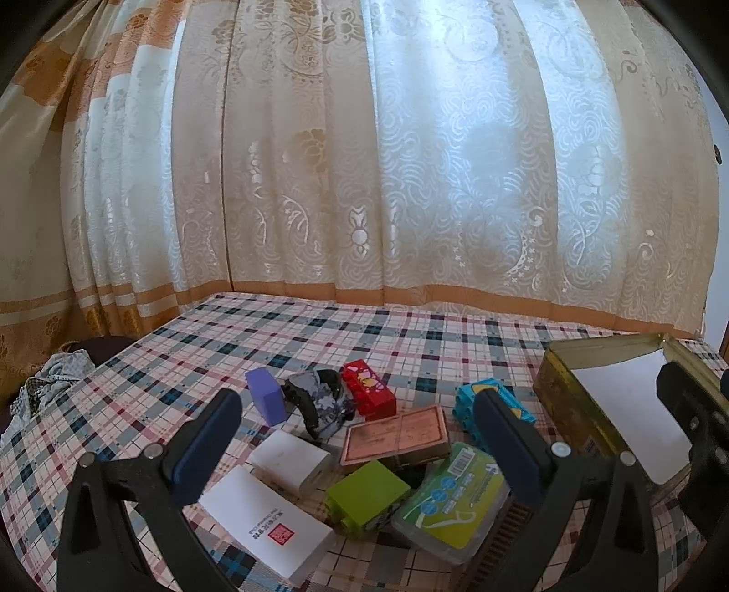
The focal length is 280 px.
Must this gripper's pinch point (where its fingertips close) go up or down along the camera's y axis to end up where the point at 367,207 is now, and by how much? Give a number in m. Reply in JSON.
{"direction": "up", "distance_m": 0.189}

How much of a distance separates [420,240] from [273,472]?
362 mm

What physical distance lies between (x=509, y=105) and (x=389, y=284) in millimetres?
341

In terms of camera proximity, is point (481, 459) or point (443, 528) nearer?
point (443, 528)

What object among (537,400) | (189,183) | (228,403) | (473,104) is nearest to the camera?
(228,403)

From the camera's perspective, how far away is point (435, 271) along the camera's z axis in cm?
43.4

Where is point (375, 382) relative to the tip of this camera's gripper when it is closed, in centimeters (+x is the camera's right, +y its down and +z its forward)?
(1.6, 2.3, 9.5)

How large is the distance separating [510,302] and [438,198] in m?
0.200

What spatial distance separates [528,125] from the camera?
0.863 ft

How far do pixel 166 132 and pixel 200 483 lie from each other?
622 mm

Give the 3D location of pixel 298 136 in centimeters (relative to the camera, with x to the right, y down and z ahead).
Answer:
(-9.3, -28.1, 37.7)

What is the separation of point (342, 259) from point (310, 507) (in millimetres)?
364

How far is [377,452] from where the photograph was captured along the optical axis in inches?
6.59

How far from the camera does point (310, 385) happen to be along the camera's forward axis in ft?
0.745

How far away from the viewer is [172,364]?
0.299 m

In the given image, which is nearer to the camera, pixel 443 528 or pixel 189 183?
pixel 443 528

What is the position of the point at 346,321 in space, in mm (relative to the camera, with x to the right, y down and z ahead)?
(-14, 15, 410)

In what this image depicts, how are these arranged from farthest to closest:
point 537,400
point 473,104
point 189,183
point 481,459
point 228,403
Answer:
point 189,183
point 473,104
point 537,400
point 481,459
point 228,403

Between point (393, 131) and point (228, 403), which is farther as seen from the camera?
point (393, 131)

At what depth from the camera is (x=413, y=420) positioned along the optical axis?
18.4 centimetres

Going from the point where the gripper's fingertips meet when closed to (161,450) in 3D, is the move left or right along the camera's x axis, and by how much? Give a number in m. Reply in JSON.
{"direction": "left", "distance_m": 0.058}

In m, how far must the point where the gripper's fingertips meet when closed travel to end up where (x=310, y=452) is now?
0.080

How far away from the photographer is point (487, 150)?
0.324 meters

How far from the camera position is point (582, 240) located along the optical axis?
12.30 inches

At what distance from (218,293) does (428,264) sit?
1.389 feet

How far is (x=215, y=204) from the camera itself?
1.504 feet

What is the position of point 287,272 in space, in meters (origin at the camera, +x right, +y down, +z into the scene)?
(-0.125, -0.071, 0.488)
